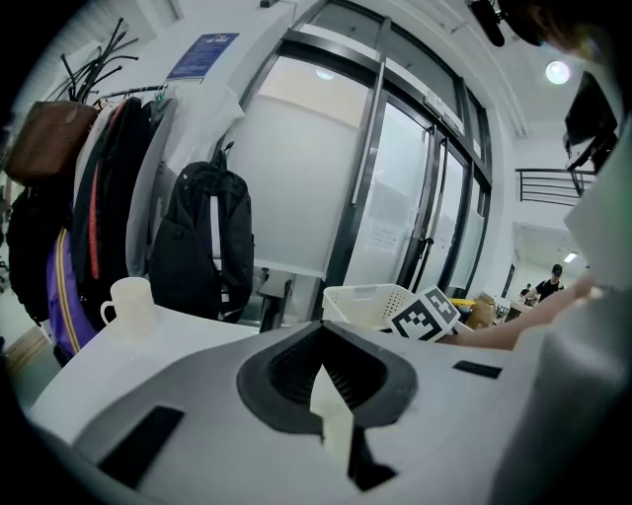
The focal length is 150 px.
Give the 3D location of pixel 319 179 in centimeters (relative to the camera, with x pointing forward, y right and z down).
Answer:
(100.4, 0.8, -50.3)

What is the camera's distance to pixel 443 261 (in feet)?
4.947

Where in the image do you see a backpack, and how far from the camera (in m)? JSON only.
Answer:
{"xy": [207, 237], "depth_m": 0.397}

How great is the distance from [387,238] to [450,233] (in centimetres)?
102.8

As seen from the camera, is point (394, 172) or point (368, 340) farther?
point (394, 172)

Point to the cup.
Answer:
[127,305]

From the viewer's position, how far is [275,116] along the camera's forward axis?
834mm

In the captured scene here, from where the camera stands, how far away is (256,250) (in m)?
1.019

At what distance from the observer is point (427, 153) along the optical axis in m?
1.159

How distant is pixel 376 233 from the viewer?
1189mm

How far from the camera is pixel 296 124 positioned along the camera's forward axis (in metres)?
0.884

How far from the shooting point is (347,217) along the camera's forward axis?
105.4cm

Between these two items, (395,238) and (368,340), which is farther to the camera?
(395,238)

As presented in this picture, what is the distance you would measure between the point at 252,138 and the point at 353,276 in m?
1.306

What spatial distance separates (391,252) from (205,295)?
1.349 meters

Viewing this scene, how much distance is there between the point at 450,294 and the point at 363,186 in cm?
209.5

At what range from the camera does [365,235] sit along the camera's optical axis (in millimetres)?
1168

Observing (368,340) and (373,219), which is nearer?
(368,340)

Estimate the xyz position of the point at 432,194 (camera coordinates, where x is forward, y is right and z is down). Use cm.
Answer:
(119.6, 110.8, -53.2)
